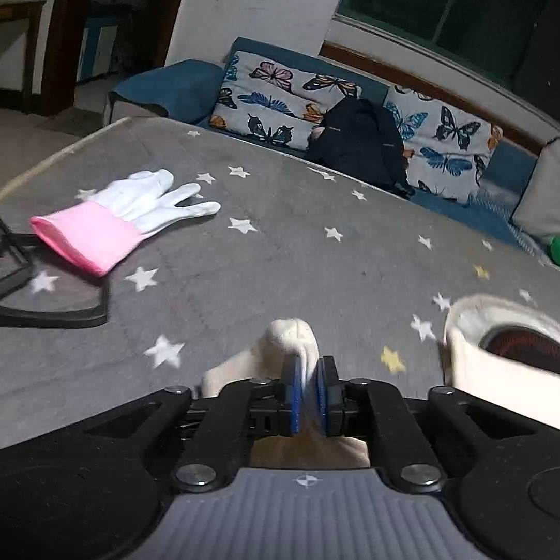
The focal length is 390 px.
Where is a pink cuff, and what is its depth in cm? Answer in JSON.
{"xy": [90, 235], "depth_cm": 24.8}
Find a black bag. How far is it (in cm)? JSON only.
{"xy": [358, 140], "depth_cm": 145.9}
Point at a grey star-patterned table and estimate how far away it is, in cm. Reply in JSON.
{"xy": [254, 280], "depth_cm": 30.5}
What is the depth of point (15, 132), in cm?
167.3
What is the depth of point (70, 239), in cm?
23.2
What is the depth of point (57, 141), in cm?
173.5
